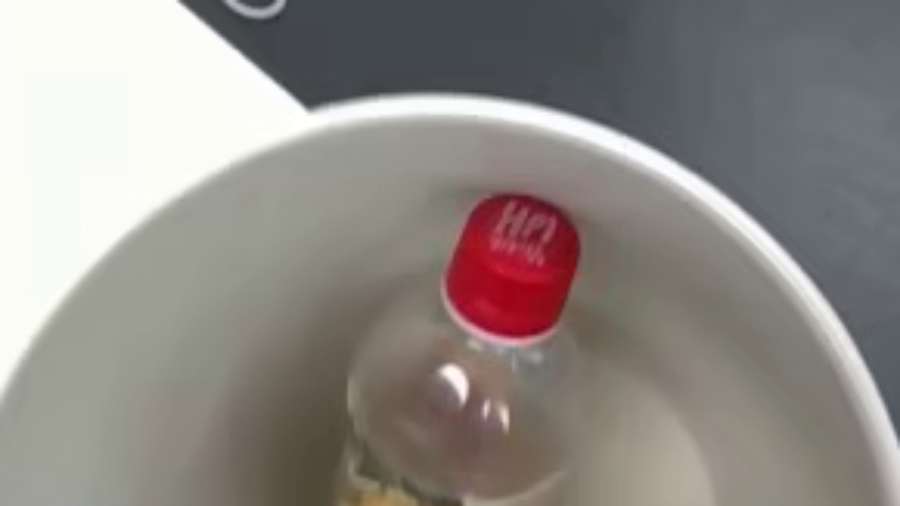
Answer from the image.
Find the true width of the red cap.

32 millimetres

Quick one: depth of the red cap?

318 millimetres

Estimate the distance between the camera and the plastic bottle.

337 millimetres

